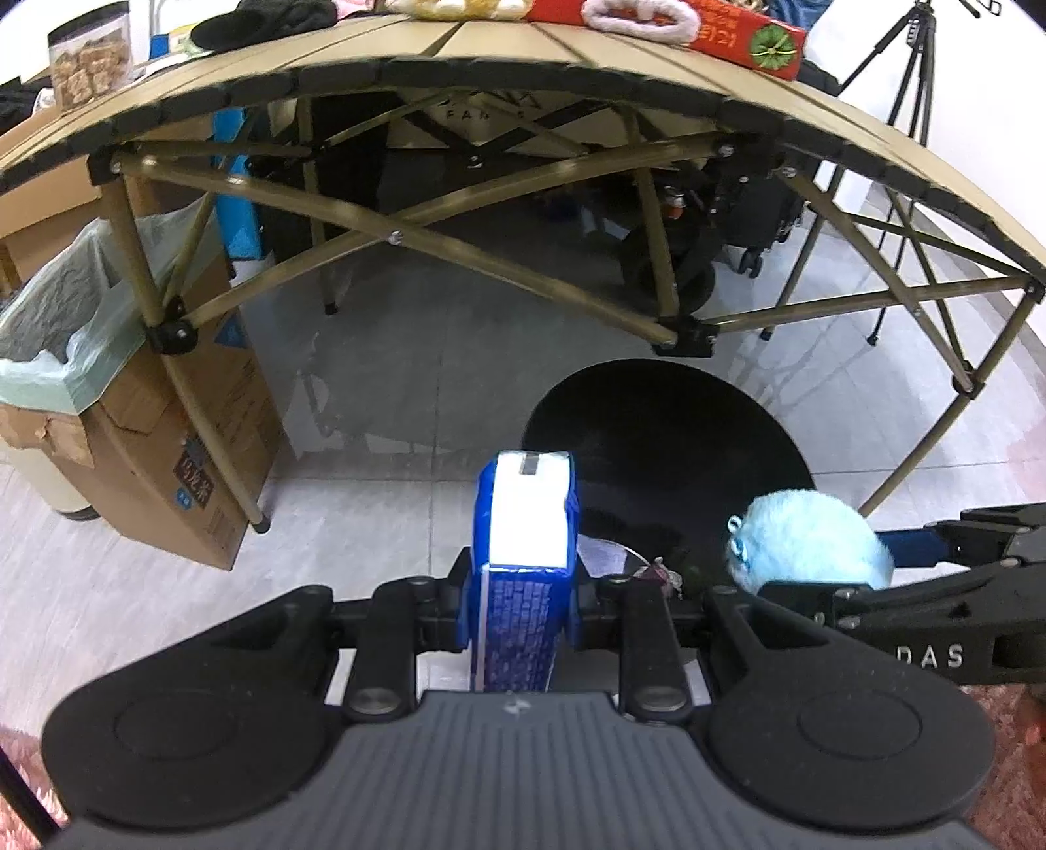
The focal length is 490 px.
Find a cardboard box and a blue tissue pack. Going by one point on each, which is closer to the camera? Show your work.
Cardboard box: pixel (164, 458), depth: about 36.1 cm
Blue tissue pack: pixel (523, 576), depth: about 10.5 cm
Depths: 10.5 < 36.1
Closer: blue tissue pack
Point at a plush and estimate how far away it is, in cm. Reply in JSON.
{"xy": [808, 546], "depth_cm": 17.2}
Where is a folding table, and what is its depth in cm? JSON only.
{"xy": [589, 66], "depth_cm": 13.3}
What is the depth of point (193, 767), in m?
0.04
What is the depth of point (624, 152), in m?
0.24
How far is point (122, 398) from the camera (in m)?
0.29
